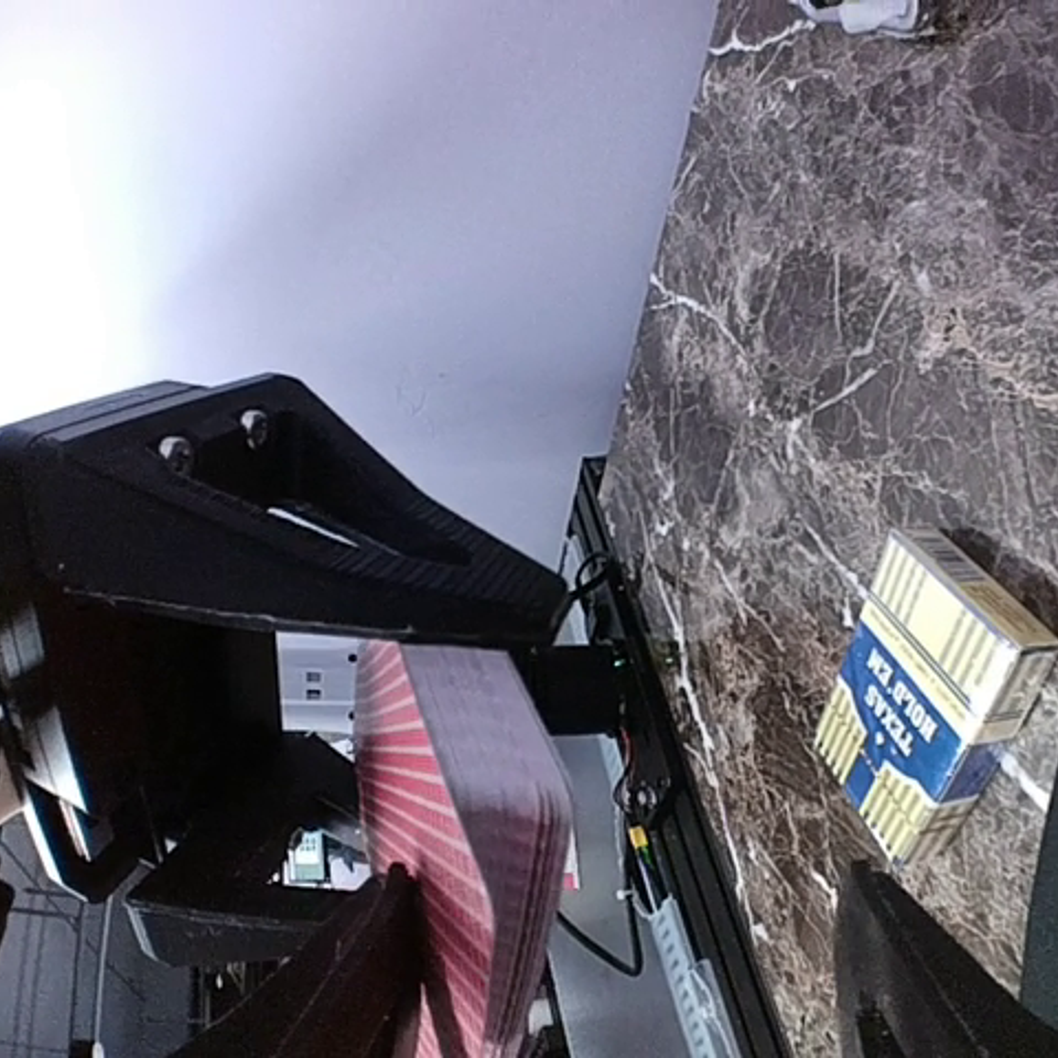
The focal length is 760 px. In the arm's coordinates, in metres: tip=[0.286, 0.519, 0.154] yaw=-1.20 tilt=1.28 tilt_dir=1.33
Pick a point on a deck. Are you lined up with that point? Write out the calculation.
Deck: pixel (461, 838)
Where the gripper would land if it went straight down: (630, 913)
Gap right in the image ≈ 0.010 m, ignoring height (the point only appears left of the landing spot because of the viewpoint)
Gap up in the image ≈ 0.015 m
Image right, in the arm's axes = (cos(yaw), sin(yaw)) = (cos(-1.20), sin(-1.20)) = (0.362, -0.932)
Image up, in the arm's axes = (-sin(yaw), cos(yaw)) = (0.932, 0.362)
Move = gap right * image right + gap up * image up = 0.010 * (0.362, -0.932) + 0.015 * (0.932, 0.362) = (0.018, -0.004) m
Goal = tip + move = (0.286, 0.519) + (0.018, -0.004) = (0.304, 0.515) m
Distance to move = sqrt(0.018^2 + (-0.004)^2) = 0.018 m
Lined up (within 0.02 m)? 0.018 < 0.02, so yes
